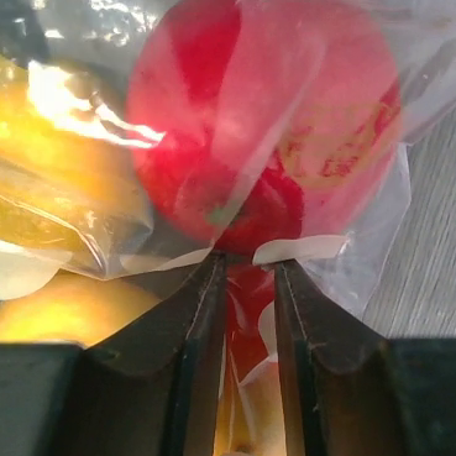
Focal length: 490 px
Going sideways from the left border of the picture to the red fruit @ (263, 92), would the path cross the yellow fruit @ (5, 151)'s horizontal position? Yes.
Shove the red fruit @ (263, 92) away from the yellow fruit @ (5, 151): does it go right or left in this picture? Right.
